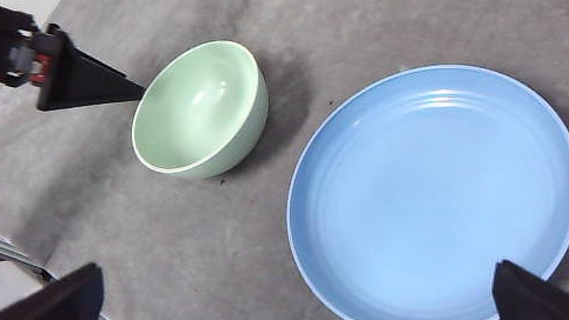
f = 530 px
[request] Given the gripper's current pointing direction, how far ahead of the fingertips is the blue plate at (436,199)?
[reply] Approximately 22.9 cm.
[request] What left-right shift would put the TCP in line with the blue plate?
[reply] Best guess: 9.6 cm to the right.
[request] the green bowl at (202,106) less than 26 cm from the end effector fingertips
Write 1 for yes and 0 for no.
[reply] 0
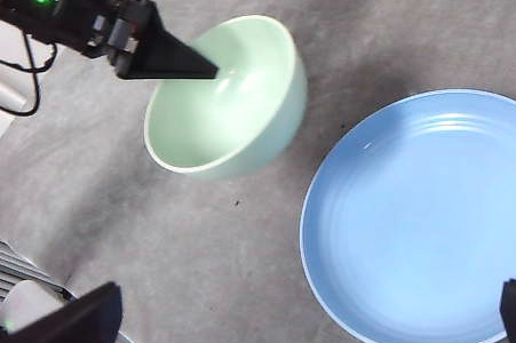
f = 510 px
[request] Given the gripper's current pointing direction, how far ahead of the fingertips is the bowl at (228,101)?
[reply] Approximately 32.7 cm.
[request] What left-right shift would put the TCP in line with the empty plate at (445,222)?
[reply] Best guess: 9.6 cm to the right.
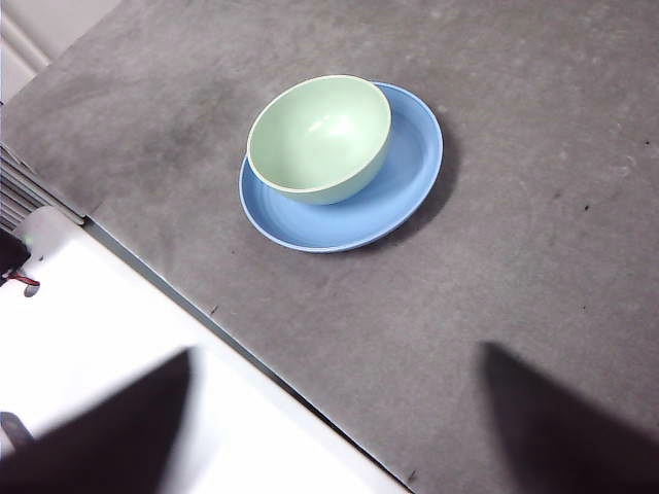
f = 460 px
[request] Given the gripper's current pointing direction, how far ahead of the fingertips is the bowl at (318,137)?
[reply] Approximately 37.2 cm.
[request] What left-right shift would put the TCP in line with the bowl?
[reply] Best guess: 1.9 cm to the left.
